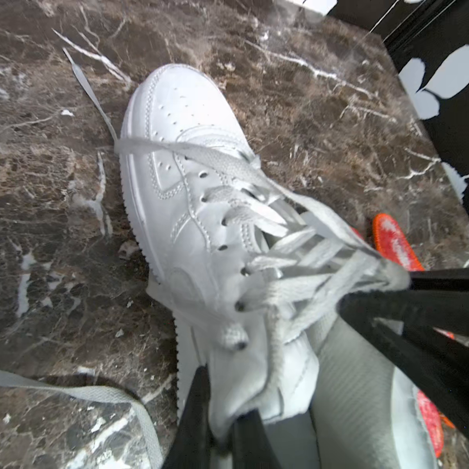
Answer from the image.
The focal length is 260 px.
[request] how far in front of the tool tip is the white shoe at pixel (197,241), along the approach
Answer in millimeters.
[reply] 43
[request] sideways + vertical offset from gripper axis to the white shoe at pixel (197,241)
Answer in millimeters.
[reply] left: 7, up: 28
